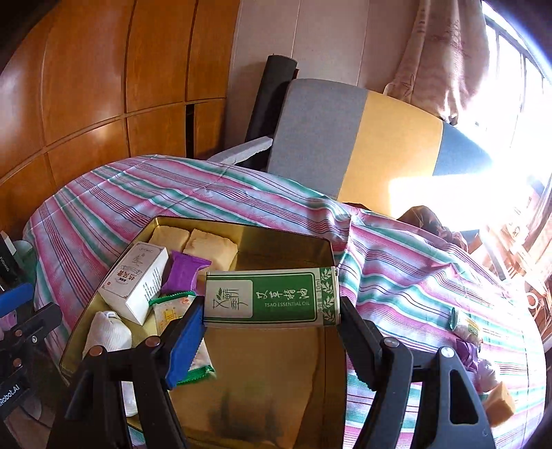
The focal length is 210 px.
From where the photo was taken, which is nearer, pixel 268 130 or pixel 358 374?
pixel 358 374

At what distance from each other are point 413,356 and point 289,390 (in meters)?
0.173

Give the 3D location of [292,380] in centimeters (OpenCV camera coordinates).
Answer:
(2.3, 15.2, 19.5)

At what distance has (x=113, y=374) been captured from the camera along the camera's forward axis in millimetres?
54

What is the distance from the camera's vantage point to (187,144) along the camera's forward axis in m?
1.090

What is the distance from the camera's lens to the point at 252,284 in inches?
4.28

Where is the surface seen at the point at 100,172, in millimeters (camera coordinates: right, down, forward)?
(-596, -241, 534)

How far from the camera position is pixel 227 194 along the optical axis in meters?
0.462

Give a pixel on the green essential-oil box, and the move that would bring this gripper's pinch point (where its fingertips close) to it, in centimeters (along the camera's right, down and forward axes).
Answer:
[271,297], offset (-0.1, -0.8, -2.4)

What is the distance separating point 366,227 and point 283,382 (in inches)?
13.29

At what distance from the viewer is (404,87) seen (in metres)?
0.679

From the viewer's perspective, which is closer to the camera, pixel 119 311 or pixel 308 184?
pixel 119 311

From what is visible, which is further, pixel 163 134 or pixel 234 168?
pixel 163 134

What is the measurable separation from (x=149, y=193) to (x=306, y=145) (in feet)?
2.374

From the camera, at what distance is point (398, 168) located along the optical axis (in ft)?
2.495

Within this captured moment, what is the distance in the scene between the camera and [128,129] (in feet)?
2.220

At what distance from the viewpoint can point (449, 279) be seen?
34.1 centimetres

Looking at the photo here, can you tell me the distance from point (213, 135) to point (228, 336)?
4.274ft
